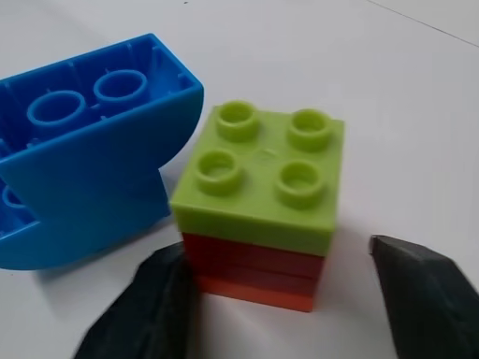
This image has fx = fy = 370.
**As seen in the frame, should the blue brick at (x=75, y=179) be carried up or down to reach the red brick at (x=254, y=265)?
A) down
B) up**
A)

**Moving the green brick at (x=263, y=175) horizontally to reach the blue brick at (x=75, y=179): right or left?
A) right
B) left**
B)

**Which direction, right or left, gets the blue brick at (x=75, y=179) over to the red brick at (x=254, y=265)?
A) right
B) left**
A)

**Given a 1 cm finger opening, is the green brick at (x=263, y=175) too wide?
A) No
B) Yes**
B)

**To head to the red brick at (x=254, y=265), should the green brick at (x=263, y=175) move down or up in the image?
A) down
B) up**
A)

